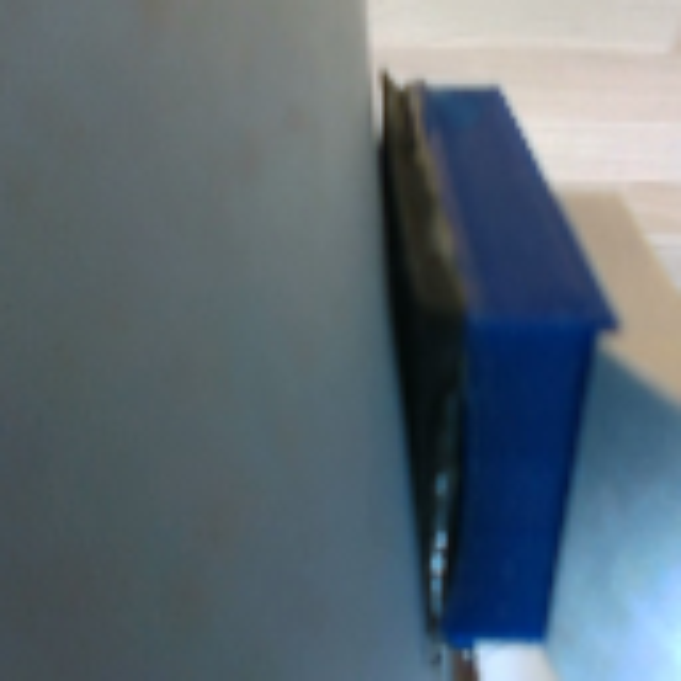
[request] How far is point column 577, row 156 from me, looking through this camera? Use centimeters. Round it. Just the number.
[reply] 37
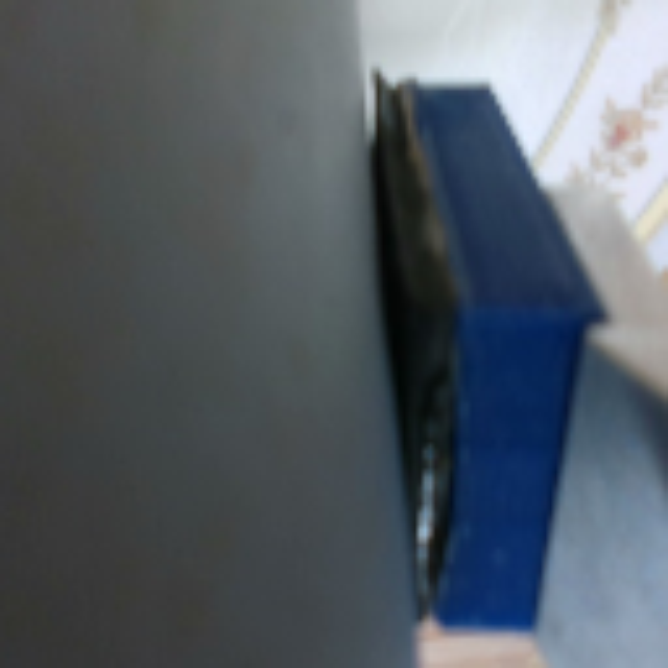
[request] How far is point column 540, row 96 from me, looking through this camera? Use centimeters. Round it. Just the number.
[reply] 39
